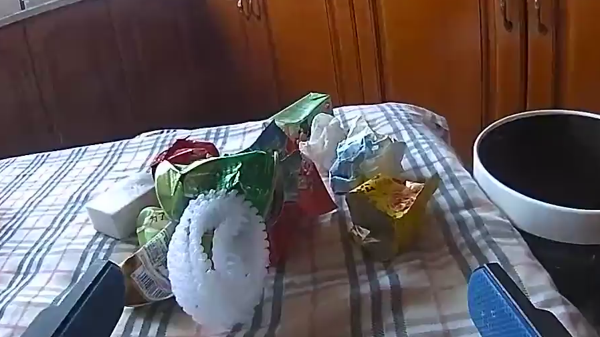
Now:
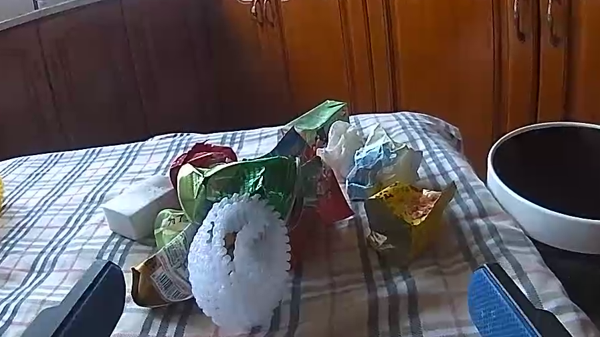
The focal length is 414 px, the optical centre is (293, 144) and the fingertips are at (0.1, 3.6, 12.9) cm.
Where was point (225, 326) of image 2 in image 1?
[206, 325]
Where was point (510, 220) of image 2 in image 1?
[496, 211]
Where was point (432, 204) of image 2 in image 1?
[415, 196]
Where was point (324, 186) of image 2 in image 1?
[305, 180]
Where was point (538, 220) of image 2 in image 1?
[526, 211]
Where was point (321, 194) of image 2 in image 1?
[303, 189]
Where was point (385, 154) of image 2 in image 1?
[367, 146]
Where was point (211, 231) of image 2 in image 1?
[188, 229]
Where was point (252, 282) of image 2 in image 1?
[231, 279]
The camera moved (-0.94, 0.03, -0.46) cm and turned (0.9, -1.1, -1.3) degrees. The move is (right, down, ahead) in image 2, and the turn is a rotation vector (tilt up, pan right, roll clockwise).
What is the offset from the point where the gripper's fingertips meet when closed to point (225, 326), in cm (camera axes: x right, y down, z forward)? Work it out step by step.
In image 1: (206, 325)
Lens distortion: too large to triangulate
Depth ≈ 23.6 cm
Right of the camera ≈ -4.3 cm
Down from the camera ≈ 11.3 cm
From the fingertips = (right, down, depth) − fingertips = (-4.3, 11.3, 23.6) − (0.1, 3.6, 12.9) = (-4.4, 7.7, 10.7) cm
Is that point where the fingertips would close? no
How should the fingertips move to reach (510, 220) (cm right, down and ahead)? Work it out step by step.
In image 1: (496, 211)
Lens distortion: too large to triangulate
Depth ≈ 29.0 cm
Right of the camera ≈ 17.0 cm
Down from the camera ≈ 6.0 cm
From the fingertips = (right, down, depth) − fingertips = (17.0, 6.0, 29.0) − (0.1, 3.6, 12.9) = (16.9, 2.4, 16.1) cm
Is that point where the fingertips would close? no
